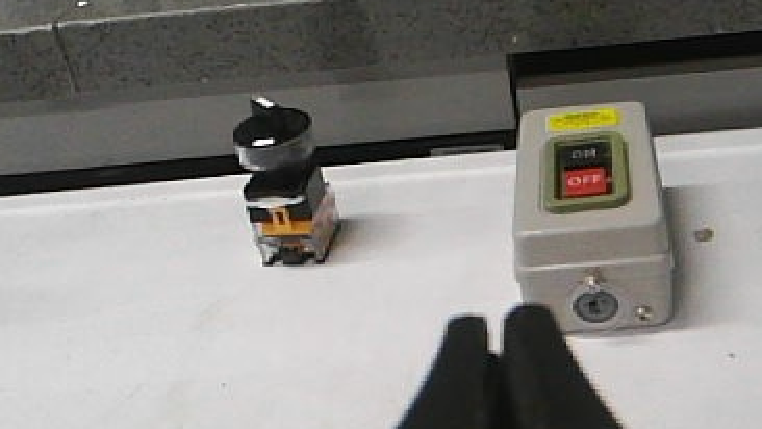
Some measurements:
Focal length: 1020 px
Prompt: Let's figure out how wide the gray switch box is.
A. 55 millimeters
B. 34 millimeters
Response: A

